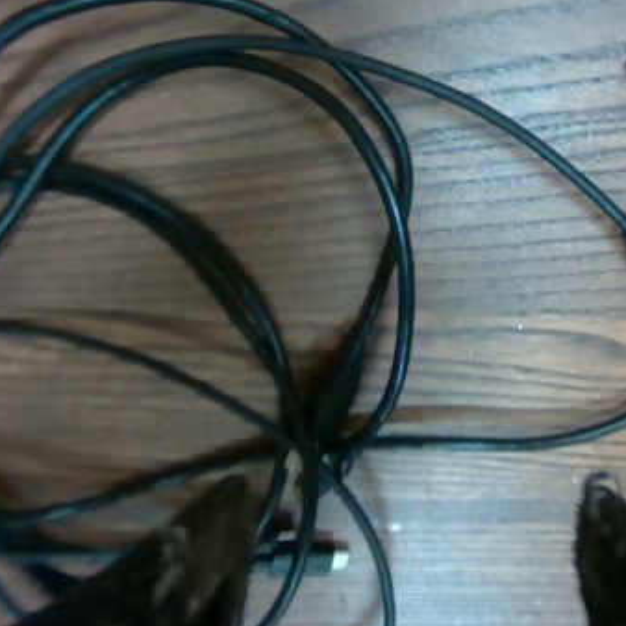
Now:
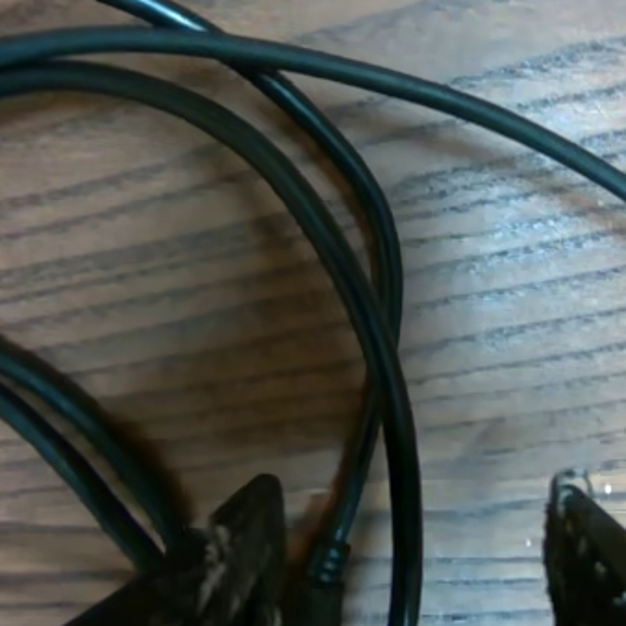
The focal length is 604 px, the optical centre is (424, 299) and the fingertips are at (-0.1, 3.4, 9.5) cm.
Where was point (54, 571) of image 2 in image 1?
[194, 344]
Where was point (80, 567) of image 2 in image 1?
[209, 344]
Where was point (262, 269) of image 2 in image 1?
[328, 177]
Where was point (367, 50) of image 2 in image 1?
[403, 49]
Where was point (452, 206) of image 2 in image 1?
[445, 149]
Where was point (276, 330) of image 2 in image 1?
[334, 214]
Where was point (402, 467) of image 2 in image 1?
[405, 300]
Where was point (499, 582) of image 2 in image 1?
[450, 374]
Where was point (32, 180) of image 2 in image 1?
[194, 111]
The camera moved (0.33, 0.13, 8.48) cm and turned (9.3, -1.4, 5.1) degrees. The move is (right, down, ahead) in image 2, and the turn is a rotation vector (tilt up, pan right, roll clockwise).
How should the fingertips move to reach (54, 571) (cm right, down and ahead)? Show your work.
Same point in image 1: (194, 344)
Lens distortion: small
Without the rotation = (194, 344) rotated by (-9.3, 1.4, -5.1) degrees = (214, 464)
Parallax in x = 214 - 54 = 160 px
Pixels from centre = 214 - 424 = -210 px
Depth = (focal length * move right - pixels from centre * move ahead) / parallax = (604 * 0.33 - (-210) * 8.48) / 160 = (199.32 - (-1780.8)) / 160 = 1980.12 / 160 = 12.4 cm
Right of the camera: about -7.7 cm
Down from the camera: about 5.7 cm
Offset = (right, down, depth) - fingertips = (-7.7, 5.7, 12.4) - (-0.1, 3.4, 9.5) = (-7.6, 2.3, 2.9) cm
Between the fingers? no
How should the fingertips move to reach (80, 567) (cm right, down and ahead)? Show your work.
Same point in image 1: (209, 344)
Lens distortion: small
Without the rotation = (209, 344) rotated by (-9.3, 1.4, -5.1) degrees = (229, 463)
Parallax in x = 229 - 80 = 149 px
Pixels from centre = 229 - 424 = -195 px
Depth = (focal length * move right - pixels from centre * move ahead) / parallax = (604 * 0.33 - (-195) * 8.48) / 149 = (199.32 - (-1653.6)) / 149 = 1852.92 / 149 = 12.4 cm
Right of the camera: about -7.2 cm
Down from the camera: about 5.6 cm
Offset = (right, down, depth) - fingertips = (-7.2, 5.6, 12.4) - (-0.1, 3.4, 9.5) = (-7.1, 2.2, 2.9) cm
Between the fingers? no
